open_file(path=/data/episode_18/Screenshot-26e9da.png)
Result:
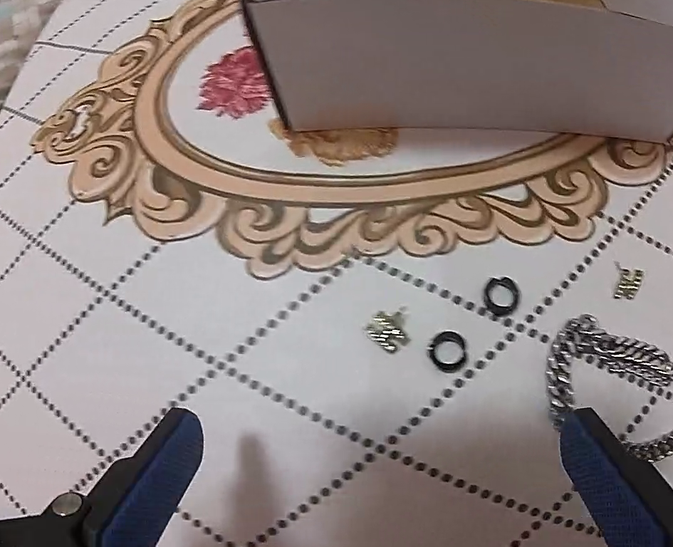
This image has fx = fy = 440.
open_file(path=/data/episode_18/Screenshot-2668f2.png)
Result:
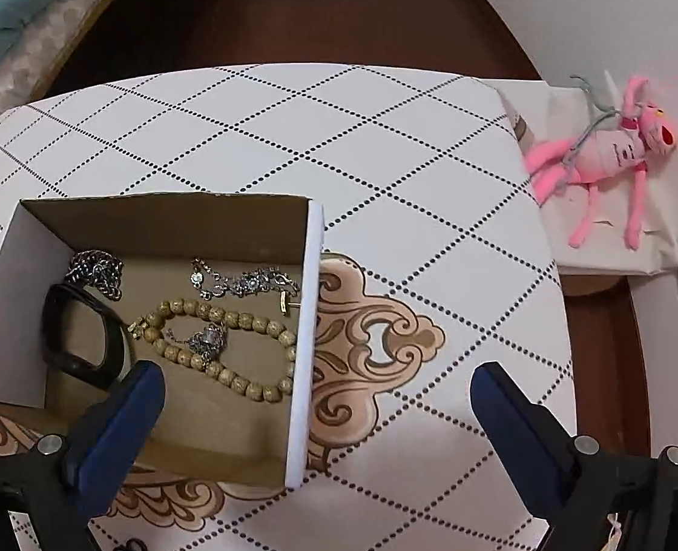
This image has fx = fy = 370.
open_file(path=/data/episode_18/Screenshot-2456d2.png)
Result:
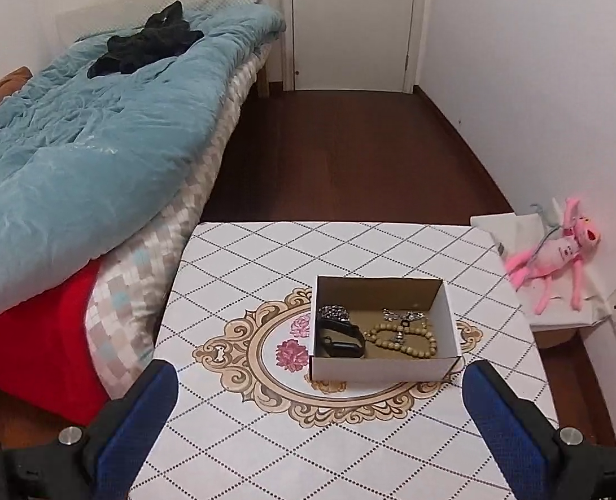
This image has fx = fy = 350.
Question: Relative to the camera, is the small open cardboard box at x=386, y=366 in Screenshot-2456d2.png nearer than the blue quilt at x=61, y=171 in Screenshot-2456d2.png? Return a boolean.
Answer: true

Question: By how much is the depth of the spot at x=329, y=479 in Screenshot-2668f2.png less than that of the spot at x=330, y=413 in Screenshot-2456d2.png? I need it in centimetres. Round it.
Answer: 21cm

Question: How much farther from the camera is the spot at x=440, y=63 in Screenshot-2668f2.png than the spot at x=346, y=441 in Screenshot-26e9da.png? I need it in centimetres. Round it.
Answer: 82cm

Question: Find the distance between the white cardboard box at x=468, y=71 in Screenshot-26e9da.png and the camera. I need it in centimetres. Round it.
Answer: 14cm

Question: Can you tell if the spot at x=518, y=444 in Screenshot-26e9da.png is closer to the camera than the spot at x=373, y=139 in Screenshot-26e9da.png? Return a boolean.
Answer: true

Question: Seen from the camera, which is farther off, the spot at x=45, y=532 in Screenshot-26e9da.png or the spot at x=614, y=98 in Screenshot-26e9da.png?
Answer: the spot at x=614, y=98 in Screenshot-26e9da.png

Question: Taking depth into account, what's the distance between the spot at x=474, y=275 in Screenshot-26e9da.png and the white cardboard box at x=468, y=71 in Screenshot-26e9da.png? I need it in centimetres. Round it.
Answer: 7cm

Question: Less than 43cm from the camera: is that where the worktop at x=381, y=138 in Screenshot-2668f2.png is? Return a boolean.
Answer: true

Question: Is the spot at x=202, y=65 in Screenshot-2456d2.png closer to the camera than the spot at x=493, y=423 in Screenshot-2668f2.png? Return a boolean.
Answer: false

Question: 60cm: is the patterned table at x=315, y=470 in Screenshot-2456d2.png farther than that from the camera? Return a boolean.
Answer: false

